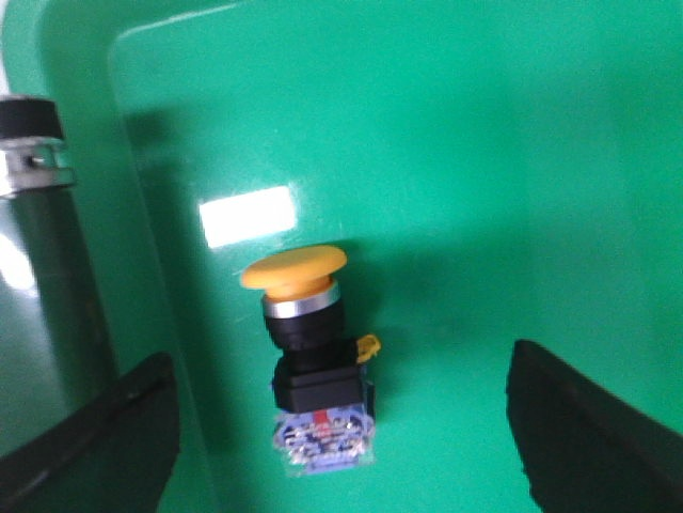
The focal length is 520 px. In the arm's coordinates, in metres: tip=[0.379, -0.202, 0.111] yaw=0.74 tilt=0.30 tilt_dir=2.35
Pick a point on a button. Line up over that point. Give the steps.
Button: at (307, 342)
Going straight down, the gripper lands at: (352, 309)
Gap right in the image ≈ -0.015 m
Gap up in the image ≈ -0.005 m
Image right, in the arm's axes = (cos(yaw), sin(yaw)) = (cos(0.74), sin(0.74)) = (0.738, 0.674)
Image up, in the arm's axes = (-sin(yaw), cos(yaw)) = (-0.674, 0.738)
Move = gap right × image right + gap up × image up = -0.015 × (0.738, 0.674) + (-0.005) × (-0.674, 0.738) = (-0.008, -0.014) m
Target = tip + move = (0.379, -0.202) + (-0.008, -0.014) = (0.371, -0.216) m
Length of the move = √((-0.008)² + (-0.014)²) = 0.016 m
Already lined up (within 0.02 m)? 0.016 < 0.02, so yes
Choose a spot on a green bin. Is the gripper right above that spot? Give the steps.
Green bin: at (448, 160)
Going straight down, the gripper lands at: (352, 309)
Gap right in the image ≈ 0.039 m
Gap up in the image ≈ 0.058 m
Image right, in the arm's axes = (cos(yaw), sin(yaw)) = (cos(0.74), sin(0.74)) = (0.738, 0.674)
Image up, in the arm's axes = (-sin(yaw), cos(yaw)) = (-0.674, 0.738)
Move = gap right × image right + gap up × image up = 0.039 × (0.738, 0.674) + 0.058 × (-0.674, 0.738) = (-0.010, 0.069) m
Target = tip + move = (0.379, -0.202) + (-0.010, 0.069) = (0.369, -0.133) m
Length of the move = √((-0.010)² + 0.069²) = 0.070 m
Lined up (within 0.02 m)? 0.070 ≥ 0.02, so no
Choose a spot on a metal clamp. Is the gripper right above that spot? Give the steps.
Metal clamp: at (38, 169)
Going straight down, the gripper lands at: (352, 309)
Gap right in the image ≈ -0.085 m
Gap up in the image ≈ 0.053 m
Image right, in the arm's axes = (cos(yaw), sin(yaw)) = (cos(0.74), sin(0.74)) = (0.738, 0.674)
Image up, in the arm's axes = (-sin(yaw), cos(yaw)) = (-0.674, 0.738)
Move = gap right × image right + gap up × image up = -0.085 × (0.738, 0.674) + 0.053 × (-0.674, 0.738) = (-0.098, -0.018) m
Target = tip + move = (0.379, -0.202) + (-0.098, -0.018) = (0.281, -0.220) m
Length of the move = √((-0.098)² + (-0.018)²) = 0.100 m
Lined up (within 0.02 m)? 0.100 ≥ 0.02, so no
